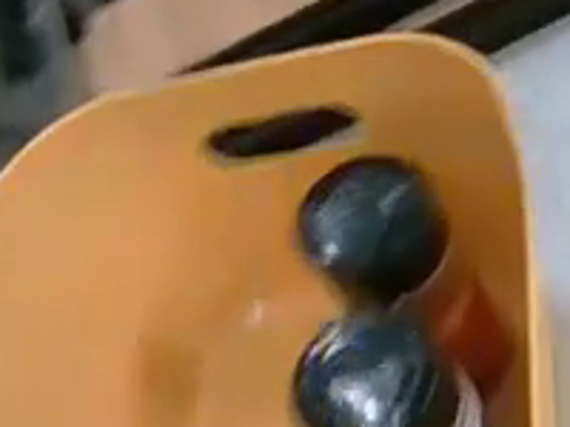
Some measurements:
(1) Q: distance between the point at (178, 29) and the point at (203, 325)? In centimeters, please.
Solution: 23.1 centimetres
(2) Depth-wise, the point at (203, 325) or the point at (4, 72): which comes first?
Solution: The point at (203, 325)
(3) Estimate the distance that separates the point at (72, 269) and the point at (4, 72). In centimeters, please.
Solution: 25.4 centimetres
(4) Work out how far the point at (283, 135) is from the camera's viewpoint. In centimeters, please.
Solution: 35.2 centimetres
(5) How far is the point at (72, 269) from where the picture was taken? In centimeters, please.
Solution: 35.6 centimetres
(6) I want the one farther from the camera, the point at (92, 152) or the point at (178, 29).
Solution: The point at (178, 29)
